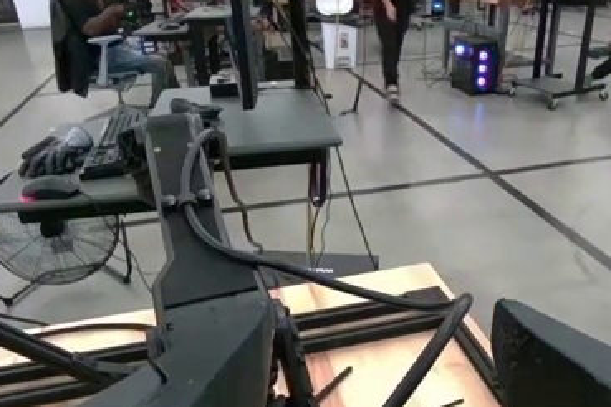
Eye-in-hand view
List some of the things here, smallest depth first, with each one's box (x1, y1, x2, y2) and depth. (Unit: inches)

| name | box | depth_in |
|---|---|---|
| black computer mouse | [22, 175, 79, 200] | 44.8 |
| gray desk | [132, 18, 195, 86] | 137.1 |
| black computer tower | [450, 35, 502, 96] | 201.2 |
| white trash bin | [321, 22, 358, 69] | 244.0 |

